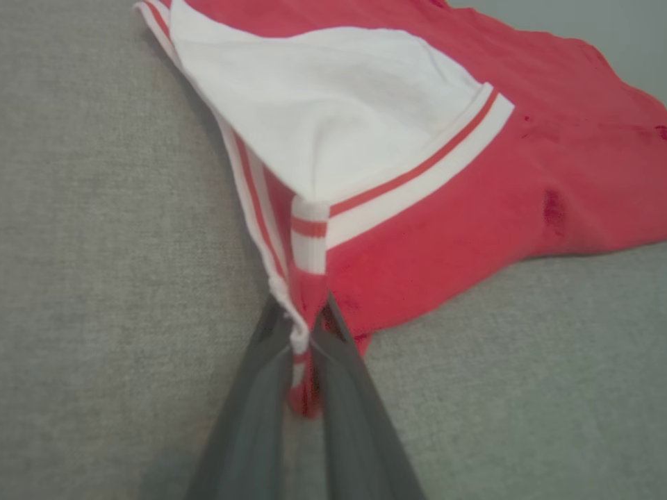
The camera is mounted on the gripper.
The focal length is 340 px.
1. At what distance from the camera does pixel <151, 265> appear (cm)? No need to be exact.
~9 cm
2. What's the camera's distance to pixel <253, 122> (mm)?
~116 mm
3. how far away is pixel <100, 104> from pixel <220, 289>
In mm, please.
~79 mm
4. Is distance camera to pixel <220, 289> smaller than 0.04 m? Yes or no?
no
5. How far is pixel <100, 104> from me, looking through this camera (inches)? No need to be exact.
~4 in
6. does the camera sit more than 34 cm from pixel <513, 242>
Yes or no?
no
